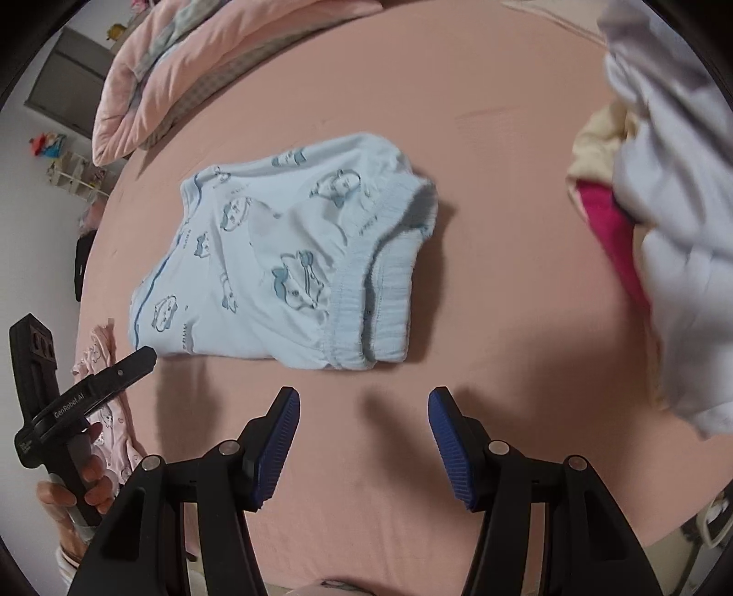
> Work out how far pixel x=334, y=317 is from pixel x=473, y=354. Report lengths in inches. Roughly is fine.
3 inches
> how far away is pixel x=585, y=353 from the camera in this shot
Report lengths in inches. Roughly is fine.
5 inches
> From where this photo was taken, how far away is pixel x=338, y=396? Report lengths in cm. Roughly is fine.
17 centimeters
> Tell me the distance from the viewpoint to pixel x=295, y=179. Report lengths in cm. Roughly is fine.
20 centimeters
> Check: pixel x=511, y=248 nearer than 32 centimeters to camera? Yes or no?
yes
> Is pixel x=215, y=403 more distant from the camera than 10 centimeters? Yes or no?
yes
